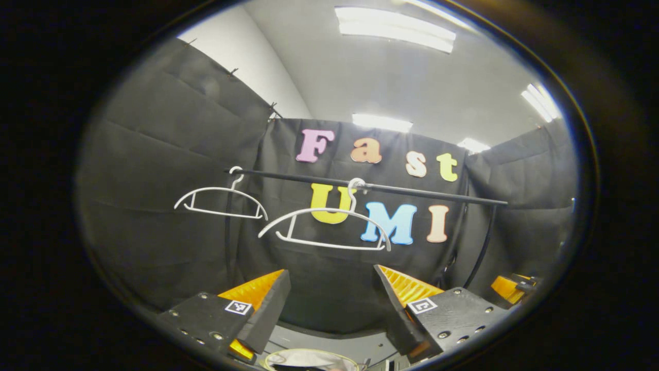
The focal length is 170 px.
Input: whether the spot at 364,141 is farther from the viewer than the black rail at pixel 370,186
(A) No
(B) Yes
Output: B
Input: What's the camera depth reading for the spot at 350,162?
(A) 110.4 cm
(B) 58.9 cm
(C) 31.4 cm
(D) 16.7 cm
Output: A
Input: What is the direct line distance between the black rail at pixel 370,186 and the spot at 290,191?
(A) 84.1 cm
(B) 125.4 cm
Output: A
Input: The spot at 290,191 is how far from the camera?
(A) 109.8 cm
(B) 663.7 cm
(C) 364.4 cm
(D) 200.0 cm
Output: A
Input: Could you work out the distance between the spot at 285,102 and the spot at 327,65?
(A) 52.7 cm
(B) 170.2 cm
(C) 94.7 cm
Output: C
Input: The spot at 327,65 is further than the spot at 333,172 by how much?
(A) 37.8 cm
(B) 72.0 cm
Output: B
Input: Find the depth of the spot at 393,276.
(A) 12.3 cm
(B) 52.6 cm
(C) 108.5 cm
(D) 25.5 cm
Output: A
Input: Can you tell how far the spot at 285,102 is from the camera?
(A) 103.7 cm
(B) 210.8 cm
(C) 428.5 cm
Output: B
